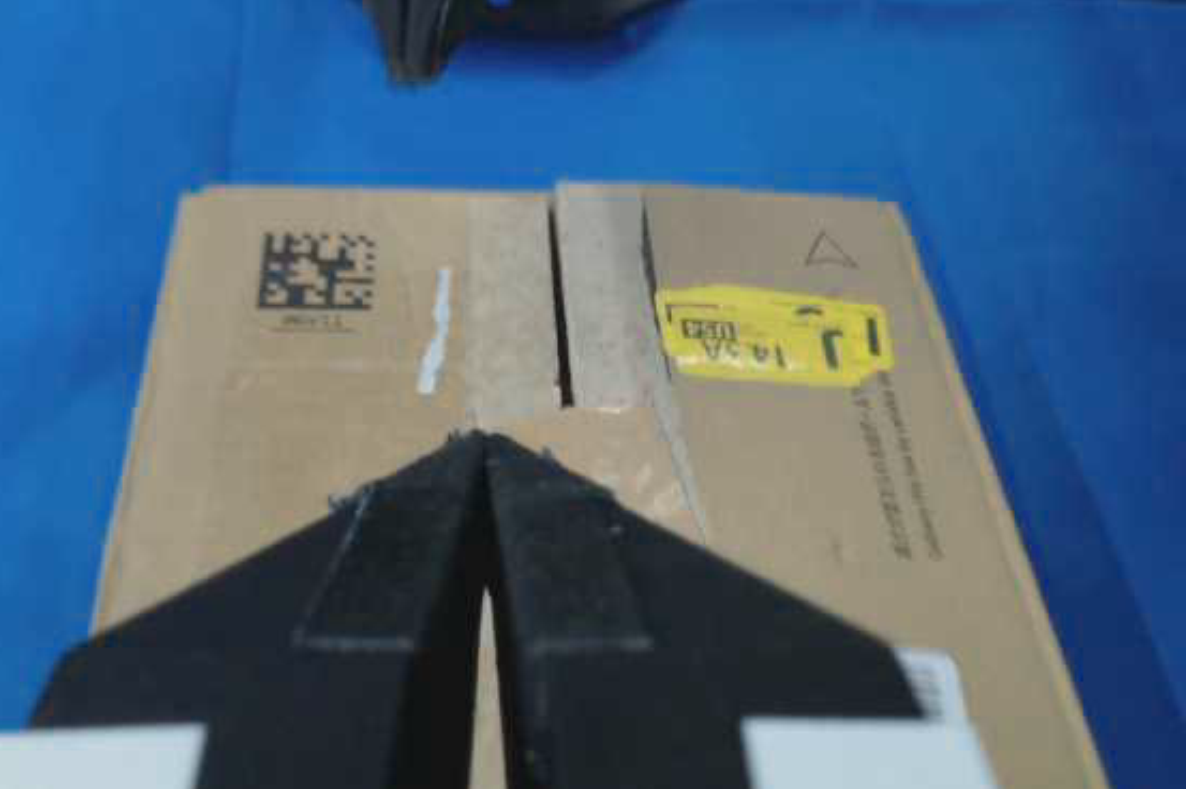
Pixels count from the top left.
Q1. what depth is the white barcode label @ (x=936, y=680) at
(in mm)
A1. roughly 298 mm

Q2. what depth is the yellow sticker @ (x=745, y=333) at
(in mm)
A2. roughly 364 mm

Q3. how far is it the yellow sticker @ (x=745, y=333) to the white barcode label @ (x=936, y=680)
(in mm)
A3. roughly 107 mm

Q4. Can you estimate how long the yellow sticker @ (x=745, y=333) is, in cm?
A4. roughly 6.2 cm

